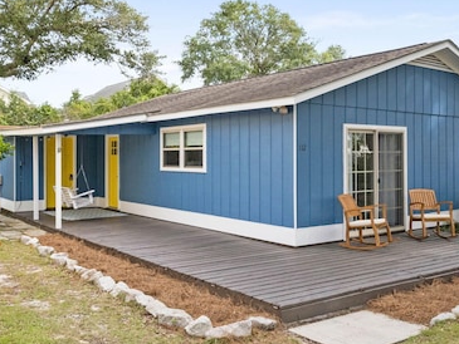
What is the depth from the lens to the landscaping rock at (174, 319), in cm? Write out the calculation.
Opposite edges: (157, 314), (192, 320)
Physical size across the line of sight: about 32.0 cm
Size in pixels = sqrt((192 - 157)^2 + (320 - 314)^2) = 36 px
Focal length: about 480 px
Distance from the camera = focal length * physical size / size in pixels = 480 * 32.0 / 36 = 426.7 cm
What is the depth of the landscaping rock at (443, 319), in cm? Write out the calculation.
Opposite edges: (429, 324), (456, 316)
Physical size across the line of sight: about 26.6 cm
Size in pixels = sqrt((456 - 429)^2 + (324 - 316)^2) = 28 px
Distance from the camera = focal length * physical size / size in pixels = 480 * 26.6 / 28 = 456.0 cm
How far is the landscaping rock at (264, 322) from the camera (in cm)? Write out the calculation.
Opposite edges: (247, 319), (277, 327)
Physical size across the line of sight: about 27.2 cm
Size in pixels = sqrt((277 - 247)^2 + (327 - 319)^2) = 31 px
Distance from the camera = focal length * physical size / size in pixels = 480 * 27.2 / 31 = 421.2 cm
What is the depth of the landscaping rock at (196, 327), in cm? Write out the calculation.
Opposite edges: (189, 335), (209, 317)
Physical size across the line of sight: about 22.6 cm
Size in pixels = sqrt((209 - 189)^2 + (335 - 317)^2) = 27 px
Distance from the camera = focal length * physical size / size in pixels = 480 * 22.6 / 27 = 401.8 cm
